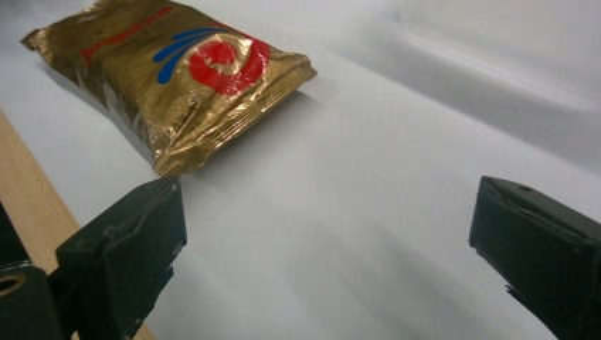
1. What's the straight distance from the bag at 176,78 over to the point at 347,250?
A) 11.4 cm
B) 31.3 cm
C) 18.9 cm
A) 11.4 cm
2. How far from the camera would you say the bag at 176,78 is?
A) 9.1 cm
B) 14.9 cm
B) 14.9 cm
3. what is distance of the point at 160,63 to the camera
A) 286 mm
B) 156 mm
B) 156 mm
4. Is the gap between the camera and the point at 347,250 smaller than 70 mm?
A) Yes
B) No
B) No
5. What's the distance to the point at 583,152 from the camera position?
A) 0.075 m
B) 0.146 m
B) 0.146 m
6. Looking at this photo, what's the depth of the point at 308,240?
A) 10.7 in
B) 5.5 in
B) 5.5 in
